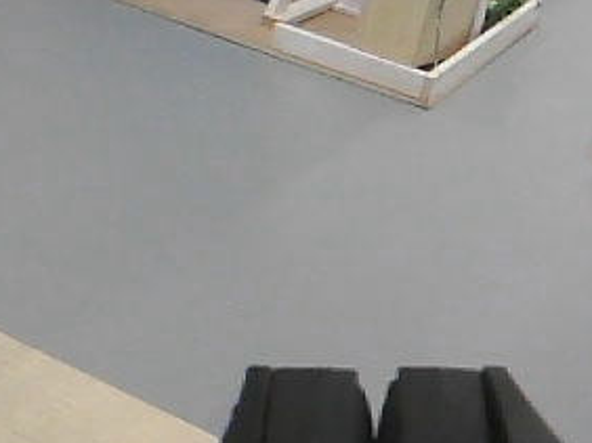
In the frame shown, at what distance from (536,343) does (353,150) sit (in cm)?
81.4

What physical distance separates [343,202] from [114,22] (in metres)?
1.145

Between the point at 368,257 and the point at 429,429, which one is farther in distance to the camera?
the point at 368,257

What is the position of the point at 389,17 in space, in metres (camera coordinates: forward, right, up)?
(2.965, 0.269, 0.589)

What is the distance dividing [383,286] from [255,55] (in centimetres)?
120.8

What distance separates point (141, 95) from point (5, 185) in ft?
1.937

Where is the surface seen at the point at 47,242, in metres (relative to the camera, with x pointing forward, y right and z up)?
(2.058, -0.475, -0.038)

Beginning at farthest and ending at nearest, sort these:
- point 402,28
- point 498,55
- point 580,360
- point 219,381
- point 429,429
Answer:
point 498,55
point 402,28
point 580,360
point 219,381
point 429,429

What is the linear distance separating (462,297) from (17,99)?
1205 mm

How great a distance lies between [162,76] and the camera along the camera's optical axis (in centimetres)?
284.0

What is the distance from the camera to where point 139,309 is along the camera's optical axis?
190.4 cm

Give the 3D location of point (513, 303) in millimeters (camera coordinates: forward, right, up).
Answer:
(2117, 445, -168)

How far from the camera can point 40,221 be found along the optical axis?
6.937ft

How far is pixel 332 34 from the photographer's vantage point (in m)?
3.263

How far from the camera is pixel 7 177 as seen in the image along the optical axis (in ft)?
7.392

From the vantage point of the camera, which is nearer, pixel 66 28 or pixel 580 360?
pixel 580 360

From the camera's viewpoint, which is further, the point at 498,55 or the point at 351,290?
the point at 498,55

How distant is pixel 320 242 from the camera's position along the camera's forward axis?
7.222 feet

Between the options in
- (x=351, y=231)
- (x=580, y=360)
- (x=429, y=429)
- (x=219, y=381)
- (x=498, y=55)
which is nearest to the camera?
(x=429, y=429)

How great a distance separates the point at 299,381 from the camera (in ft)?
0.353

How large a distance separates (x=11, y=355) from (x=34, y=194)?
1.853 feet

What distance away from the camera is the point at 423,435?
0.097 metres

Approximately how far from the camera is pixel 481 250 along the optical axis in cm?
228.4
